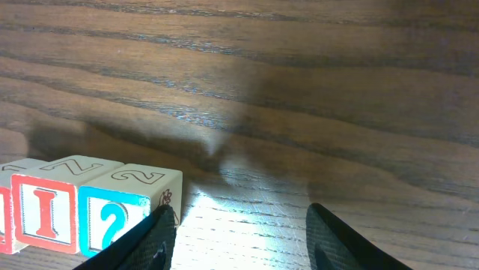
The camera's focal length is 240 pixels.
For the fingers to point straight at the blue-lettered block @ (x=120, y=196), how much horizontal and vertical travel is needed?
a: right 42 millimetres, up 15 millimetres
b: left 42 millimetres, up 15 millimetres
b: left 42 millimetres, up 15 millimetres

